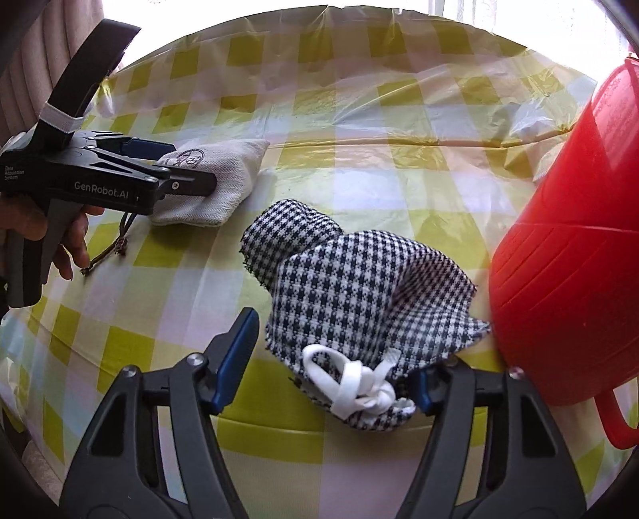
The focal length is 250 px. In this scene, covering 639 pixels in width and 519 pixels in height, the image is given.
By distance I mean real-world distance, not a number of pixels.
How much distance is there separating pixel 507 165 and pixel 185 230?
0.329 m

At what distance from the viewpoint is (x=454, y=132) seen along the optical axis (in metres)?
0.229

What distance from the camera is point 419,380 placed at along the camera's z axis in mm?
72

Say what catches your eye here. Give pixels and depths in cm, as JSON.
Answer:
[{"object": "table", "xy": [360, 120], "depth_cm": 25.7}, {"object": "checked pouch", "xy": [368, 292], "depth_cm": 8.4}]

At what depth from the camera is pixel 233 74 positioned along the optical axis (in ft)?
0.934

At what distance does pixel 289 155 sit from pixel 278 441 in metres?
0.239

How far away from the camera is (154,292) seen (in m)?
0.148

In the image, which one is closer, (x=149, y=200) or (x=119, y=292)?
(x=149, y=200)

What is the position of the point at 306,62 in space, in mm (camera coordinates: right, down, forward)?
(-24, -273, 285)

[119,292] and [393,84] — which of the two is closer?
[119,292]

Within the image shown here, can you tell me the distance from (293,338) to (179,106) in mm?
394

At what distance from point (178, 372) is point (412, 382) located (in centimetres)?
8.3

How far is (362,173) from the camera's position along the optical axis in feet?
0.690

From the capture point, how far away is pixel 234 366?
79 mm

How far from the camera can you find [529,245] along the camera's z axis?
89 millimetres

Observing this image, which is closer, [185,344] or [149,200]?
[149,200]

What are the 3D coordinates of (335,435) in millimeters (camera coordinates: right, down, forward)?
(6, 91, 94)

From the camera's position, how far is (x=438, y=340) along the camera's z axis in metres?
0.077
